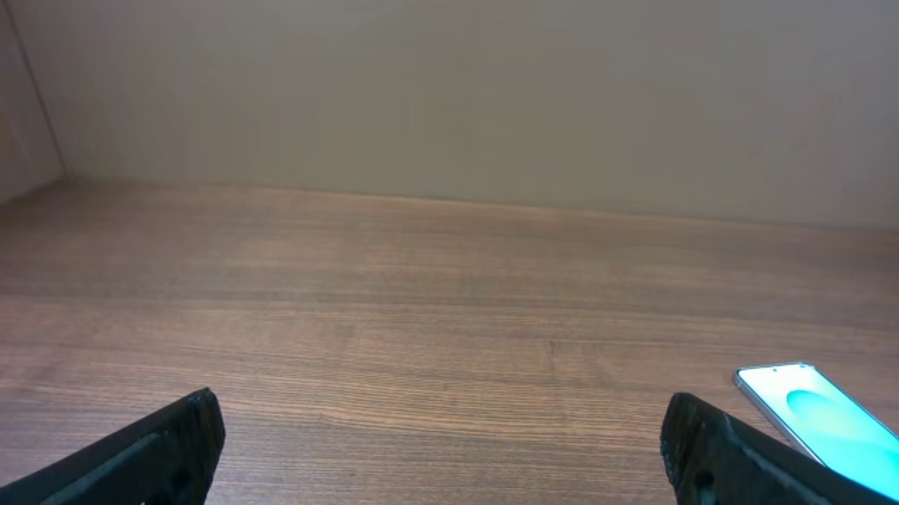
How far away is the phone from the hand's fingertips, in cm? Reply in plain English.

My estimate: 34.7 cm.

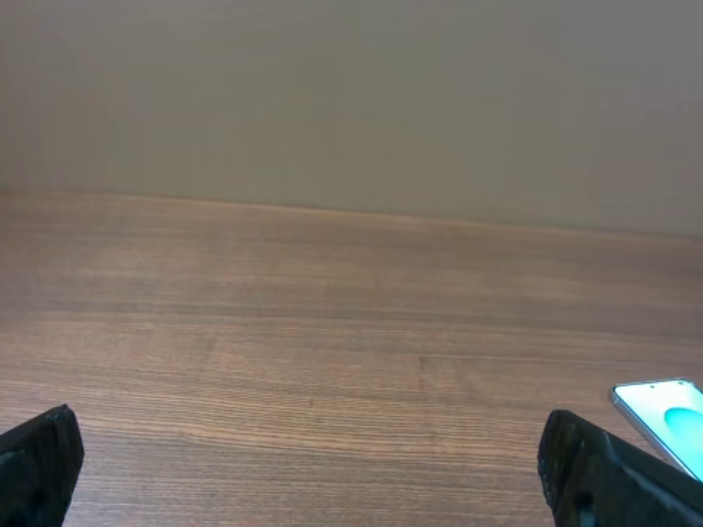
How far away is the phone from the hand's fingertips, in cm? Reply in plain English.

My estimate: 35.1 cm.

